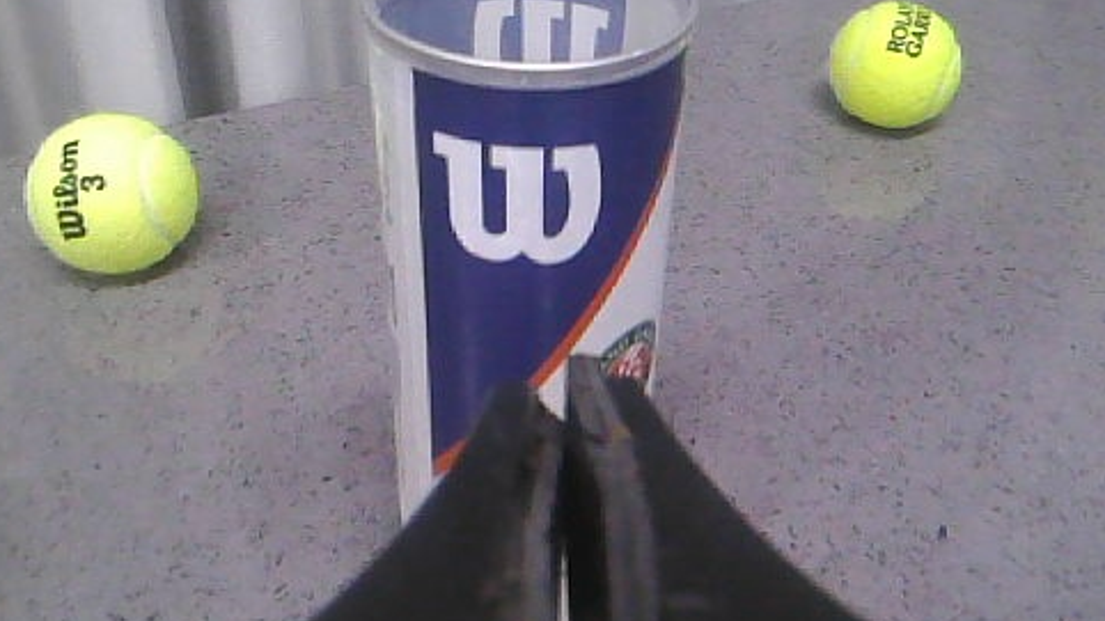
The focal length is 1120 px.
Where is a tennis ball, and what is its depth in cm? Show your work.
Position in the image: (111, 191)
Edges: (51, 134), (168, 250)
Size in pixels = √((168 - 51)² + (250 - 134)²) = 165 px
Actual size ≈ 6.6 cm
Distance = focal length · actual size / size in pixels = 1120 · 6.6 / 165 = 44.8 cm
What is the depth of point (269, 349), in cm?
45.2
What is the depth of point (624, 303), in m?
0.260
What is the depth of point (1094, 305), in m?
0.483
